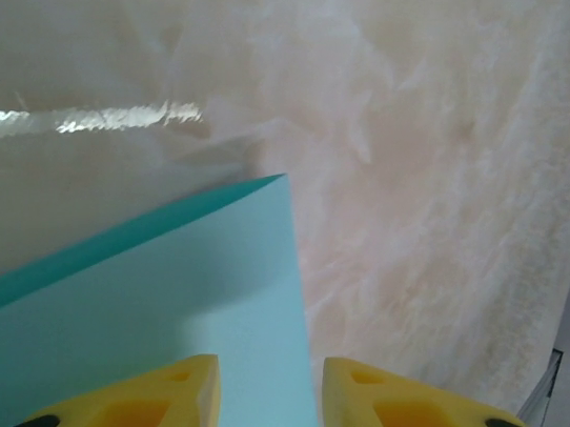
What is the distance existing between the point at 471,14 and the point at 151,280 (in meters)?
0.17

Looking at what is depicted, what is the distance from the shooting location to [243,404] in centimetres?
13.2

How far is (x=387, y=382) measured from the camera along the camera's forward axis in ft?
0.25

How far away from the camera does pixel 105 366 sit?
9.2 centimetres

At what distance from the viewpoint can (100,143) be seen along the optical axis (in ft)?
0.27

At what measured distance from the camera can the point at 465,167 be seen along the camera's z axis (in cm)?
20.9

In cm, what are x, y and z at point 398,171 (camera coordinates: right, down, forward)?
(4.4, -1.6, 16.4)

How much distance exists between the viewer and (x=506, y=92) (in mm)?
222

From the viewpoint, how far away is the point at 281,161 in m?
0.12

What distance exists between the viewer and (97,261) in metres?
0.09

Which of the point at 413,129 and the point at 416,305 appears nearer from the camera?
the point at 413,129

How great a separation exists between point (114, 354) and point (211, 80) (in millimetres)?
67

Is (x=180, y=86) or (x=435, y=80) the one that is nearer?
(x=180, y=86)

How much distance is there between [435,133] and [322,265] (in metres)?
0.08

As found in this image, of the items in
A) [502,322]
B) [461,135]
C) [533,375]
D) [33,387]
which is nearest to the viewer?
[33,387]

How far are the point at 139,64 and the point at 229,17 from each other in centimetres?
2.5

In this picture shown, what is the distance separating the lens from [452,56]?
0.17 m

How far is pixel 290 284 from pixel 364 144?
0.05 metres

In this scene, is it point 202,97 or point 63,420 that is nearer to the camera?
point 63,420

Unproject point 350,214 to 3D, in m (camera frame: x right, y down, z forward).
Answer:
(0.023, 0.000, 0.148)

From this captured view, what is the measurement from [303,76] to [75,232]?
72 mm

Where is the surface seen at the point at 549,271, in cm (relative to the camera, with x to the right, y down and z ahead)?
(26.1, 5.8, 41.4)

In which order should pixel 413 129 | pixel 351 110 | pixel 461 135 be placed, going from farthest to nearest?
pixel 461 135, pixel 413 129, pixel 351 110
